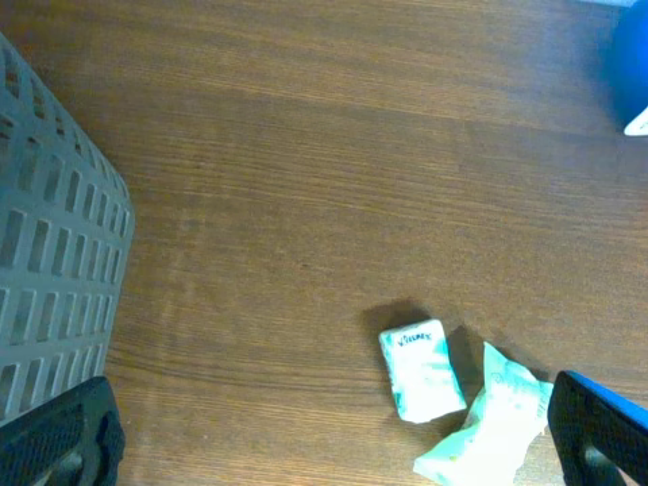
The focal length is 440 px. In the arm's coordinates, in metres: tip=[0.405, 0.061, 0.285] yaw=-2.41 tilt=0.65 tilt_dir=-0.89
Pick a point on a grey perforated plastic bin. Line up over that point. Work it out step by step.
Grey perforated plastic bin: at (18, 213)
Where the gripper would land: (321, 346)
Error right in the picture: about -0.152 m
Error up in the picture: about 0.068 m
Picture right, in the arm's axes = (cos(yaw), sin(yaw)) = (cos(-2.41), sin(-2.41)) = (-0.744, -0.668)
Picture up, in the arm's axes = (-sin(yaw), cos(yaw)) = (0.668, -0.744)
Move = error right * picture right + error up * picture up = -0.152 * (-0.744, -0.668) + 0.068 * (0.668, -0.744) = (0.159, 0.051) m
Target = tip + move = (0.405, 0.061) + (0.159, 0.051) = (0.564, 0.112) m
Length of the move = sqrt(0.159^2 + 0.051^2) = 0.167 m
Lined up already (within 0.02 m)? 0.167 >= 0.02, so no
